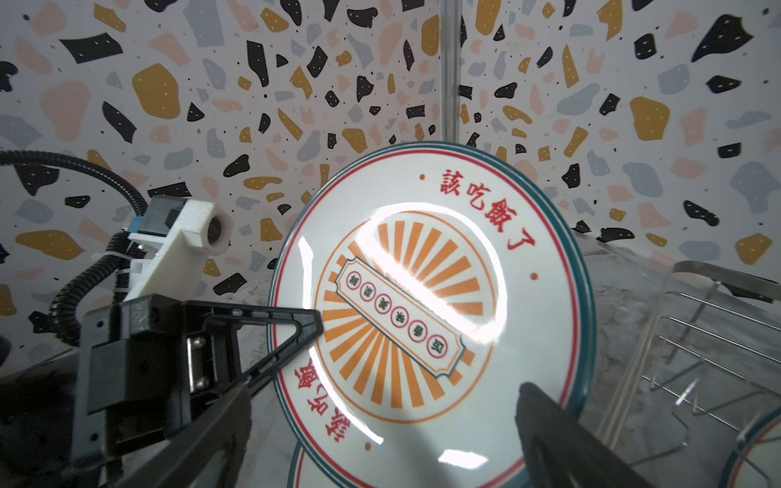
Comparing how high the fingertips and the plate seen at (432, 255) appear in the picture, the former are lower.
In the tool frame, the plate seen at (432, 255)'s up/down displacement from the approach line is 1.0 centimetres up.
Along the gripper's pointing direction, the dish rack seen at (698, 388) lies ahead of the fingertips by 12.4 centimetres.
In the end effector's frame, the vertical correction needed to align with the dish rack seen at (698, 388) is 16.8 centimetres down.
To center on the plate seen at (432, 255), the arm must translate right.
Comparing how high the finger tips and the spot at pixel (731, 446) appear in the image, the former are higher.
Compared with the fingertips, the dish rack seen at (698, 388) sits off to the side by 32.9 centimetres right.
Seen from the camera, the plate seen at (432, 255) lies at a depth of 15.9 centimetres.
